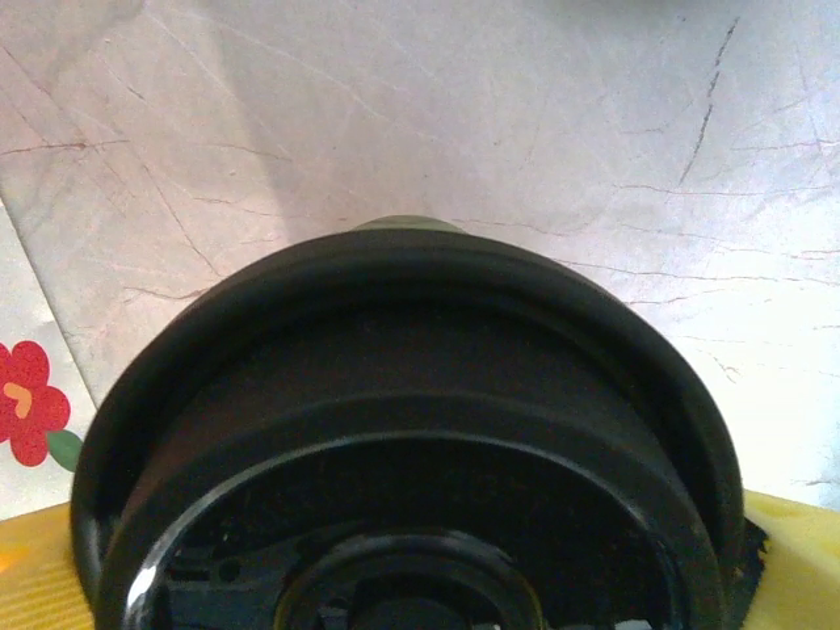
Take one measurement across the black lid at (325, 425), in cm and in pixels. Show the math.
Real size: about 7.6 cm
Endpoints: (92, 425), (725, 425)
Size in pixels = 725 - 92 = 633 px
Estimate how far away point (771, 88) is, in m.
0.150
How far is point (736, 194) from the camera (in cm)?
16.0
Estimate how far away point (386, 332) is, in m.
0.055
